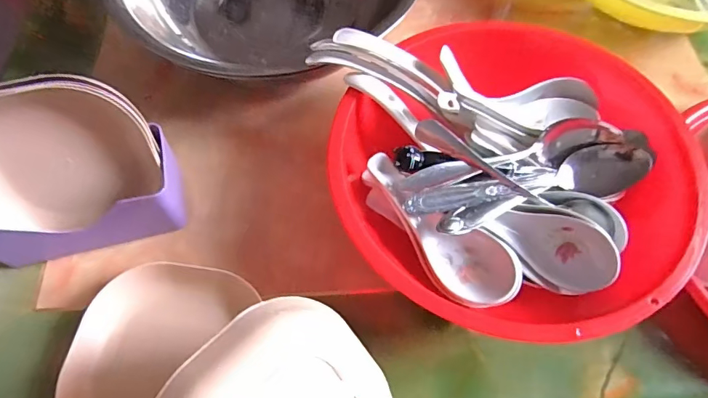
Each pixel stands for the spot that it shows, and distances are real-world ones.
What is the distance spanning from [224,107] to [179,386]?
0.913 feet

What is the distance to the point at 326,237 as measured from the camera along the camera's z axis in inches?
15.05

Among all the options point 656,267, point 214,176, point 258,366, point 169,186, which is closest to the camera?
point 258,366

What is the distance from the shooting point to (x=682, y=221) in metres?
0.31

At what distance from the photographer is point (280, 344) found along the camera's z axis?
0.815ft

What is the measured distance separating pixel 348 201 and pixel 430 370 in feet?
0.45

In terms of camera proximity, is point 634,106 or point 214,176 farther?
point 214,176

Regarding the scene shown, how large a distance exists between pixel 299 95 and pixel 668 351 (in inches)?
14.22

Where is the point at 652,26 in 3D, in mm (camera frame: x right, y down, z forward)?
(288, -166, 456)

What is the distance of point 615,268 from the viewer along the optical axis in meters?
0.30

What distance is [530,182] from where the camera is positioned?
0.34m

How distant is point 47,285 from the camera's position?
1.197 ft

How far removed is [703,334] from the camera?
34.2 cm

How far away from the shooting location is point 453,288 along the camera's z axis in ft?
1.03

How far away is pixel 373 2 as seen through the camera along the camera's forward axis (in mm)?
462

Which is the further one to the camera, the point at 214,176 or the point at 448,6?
the point at 448,6

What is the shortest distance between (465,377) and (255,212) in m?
0.21

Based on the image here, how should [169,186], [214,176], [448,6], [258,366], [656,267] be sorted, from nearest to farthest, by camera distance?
[258,366] → [656,267] → [169,186] → [214,176] → [448,6]

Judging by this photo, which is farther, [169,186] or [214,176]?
[214,176]

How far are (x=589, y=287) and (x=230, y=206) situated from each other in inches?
10.95

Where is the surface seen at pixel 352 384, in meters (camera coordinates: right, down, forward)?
(-0.001, 0.104, 0.264)

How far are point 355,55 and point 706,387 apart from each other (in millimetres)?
340

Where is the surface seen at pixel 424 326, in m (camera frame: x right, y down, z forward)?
(0.051, 0.093, 0.345)
